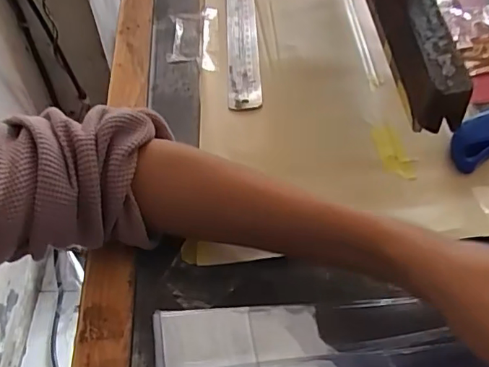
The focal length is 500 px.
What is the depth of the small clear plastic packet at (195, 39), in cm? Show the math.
Edge pixels: (209, 7), (209, 72)
Real span ≈ 6.1 cm
Apparent span = 72 - 7 = 65 px
Distance from the camera = focal length × real span / apparent span = 500 × 6.1 / 65 = 46.9 cm
